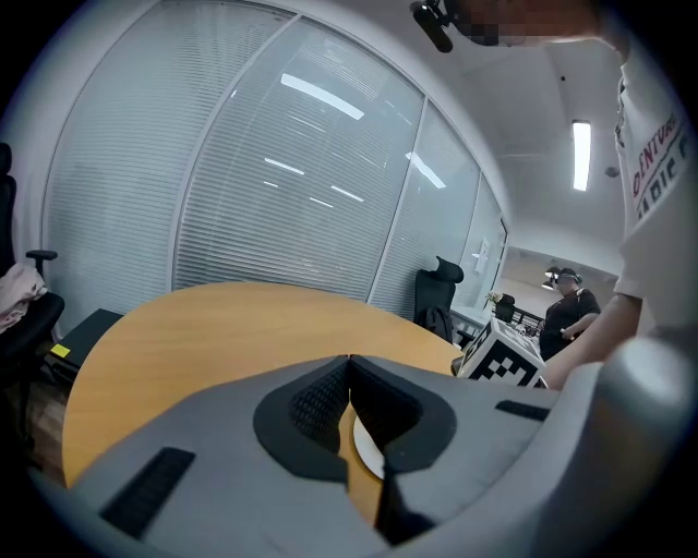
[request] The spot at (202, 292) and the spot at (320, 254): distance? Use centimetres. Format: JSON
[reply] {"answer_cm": 54.3}
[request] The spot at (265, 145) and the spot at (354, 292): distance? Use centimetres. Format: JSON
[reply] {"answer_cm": 89.3}
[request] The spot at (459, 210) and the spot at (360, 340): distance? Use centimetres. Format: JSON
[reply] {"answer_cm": 151.4}
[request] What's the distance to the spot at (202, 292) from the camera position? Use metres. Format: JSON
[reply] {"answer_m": 0.435}
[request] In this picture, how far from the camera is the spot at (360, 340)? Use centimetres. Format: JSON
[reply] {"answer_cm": 46.5}
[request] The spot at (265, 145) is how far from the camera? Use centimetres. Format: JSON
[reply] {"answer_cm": 56.1}
